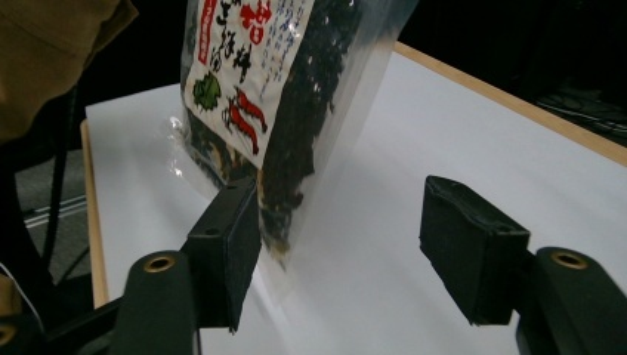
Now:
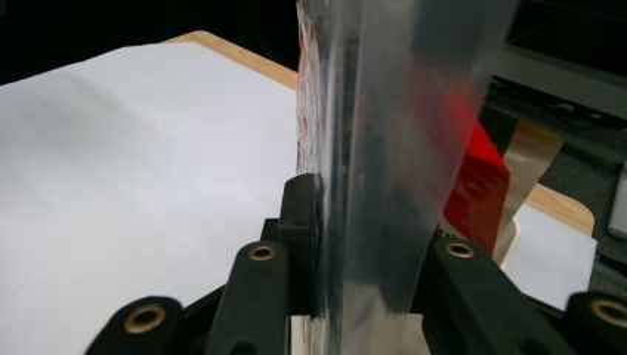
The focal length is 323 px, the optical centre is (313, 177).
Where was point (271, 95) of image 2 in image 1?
[493, 117]
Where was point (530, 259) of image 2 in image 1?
out of view
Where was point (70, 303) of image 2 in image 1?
[292, 331]
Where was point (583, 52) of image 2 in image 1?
out of view
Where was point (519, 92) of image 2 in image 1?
out of view
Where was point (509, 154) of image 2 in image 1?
out of view
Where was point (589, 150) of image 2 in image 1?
out of view
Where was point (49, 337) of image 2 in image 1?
out of view
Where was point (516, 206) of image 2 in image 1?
out of view
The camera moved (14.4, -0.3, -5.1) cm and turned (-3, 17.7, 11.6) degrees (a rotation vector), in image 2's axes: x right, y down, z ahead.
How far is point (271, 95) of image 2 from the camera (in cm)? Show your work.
Match in image 1: (493, 117)
Lens distortion: small
Corrected for the turn = (493, 117) rotated by (3, -17.7, -11.6) degrees = (365, 84)
Disparity in x = 365 - 271 = 94 px
Pixels from centre = 365 - 313 = 52 px
Depth = (focal length * move right - pixels from centre * move ahead) / disparity = (323 * 14.4 - 52 * (-5.1)) / 94 = (4651.2 - (-265.2)) / 94 = 4916.4 / 94 = 52.3 cm
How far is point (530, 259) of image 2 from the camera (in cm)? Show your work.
Match in image 1: out of view, so can't triangulate
Estimated depth ~ 33.3 cm
